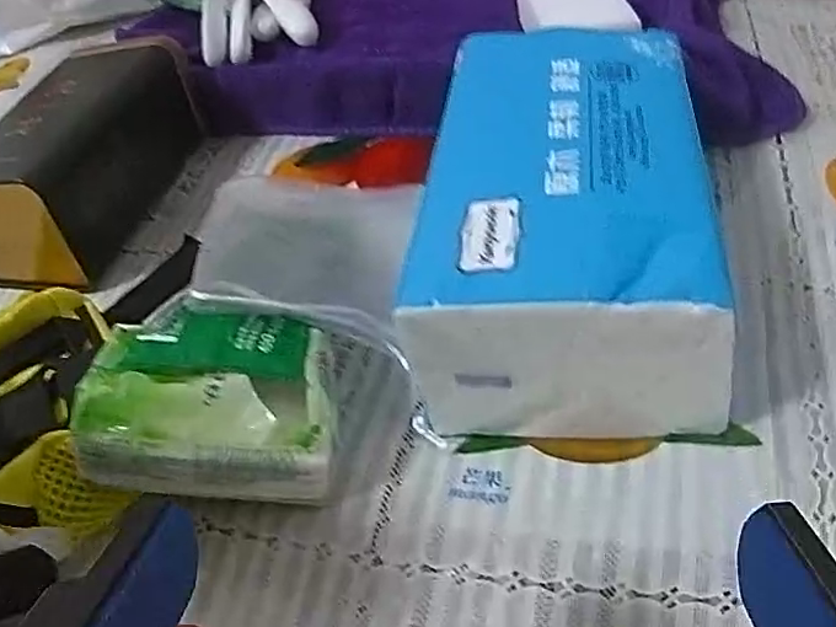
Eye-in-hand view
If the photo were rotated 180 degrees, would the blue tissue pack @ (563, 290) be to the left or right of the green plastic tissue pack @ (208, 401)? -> left
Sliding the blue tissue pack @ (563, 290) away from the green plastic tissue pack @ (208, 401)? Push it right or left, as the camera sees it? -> right
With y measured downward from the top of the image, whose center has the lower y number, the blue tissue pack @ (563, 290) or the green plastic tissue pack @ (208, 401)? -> the blue tissue pack
